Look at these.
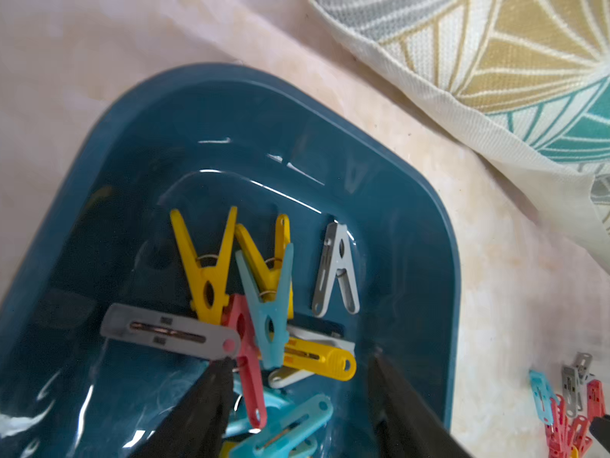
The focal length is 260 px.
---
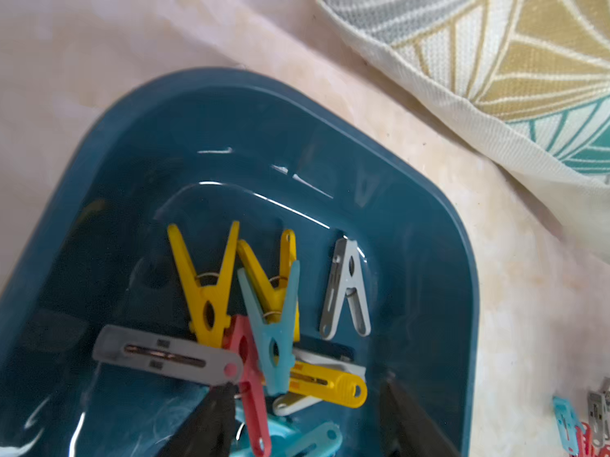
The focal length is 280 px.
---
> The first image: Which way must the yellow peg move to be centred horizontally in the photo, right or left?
Right.
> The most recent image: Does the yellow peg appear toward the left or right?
Left.
